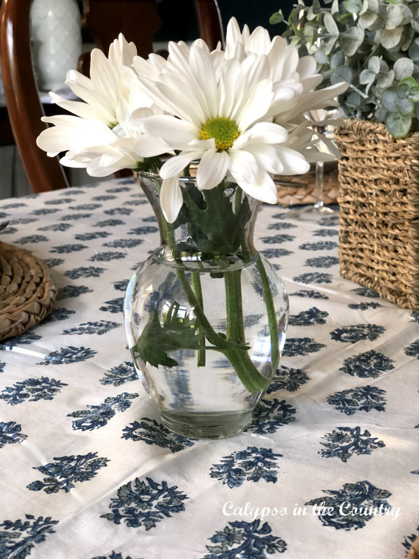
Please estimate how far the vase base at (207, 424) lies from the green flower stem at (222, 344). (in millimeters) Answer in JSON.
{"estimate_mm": 67}

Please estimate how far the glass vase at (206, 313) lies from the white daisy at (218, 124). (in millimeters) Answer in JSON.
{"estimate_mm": 131}

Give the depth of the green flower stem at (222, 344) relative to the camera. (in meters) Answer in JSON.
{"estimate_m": 0.680}

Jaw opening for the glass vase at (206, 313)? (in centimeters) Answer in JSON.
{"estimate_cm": 11.2}

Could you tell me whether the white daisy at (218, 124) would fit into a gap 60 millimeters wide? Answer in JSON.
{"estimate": false}

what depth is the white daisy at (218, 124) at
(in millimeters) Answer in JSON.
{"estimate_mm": 623}

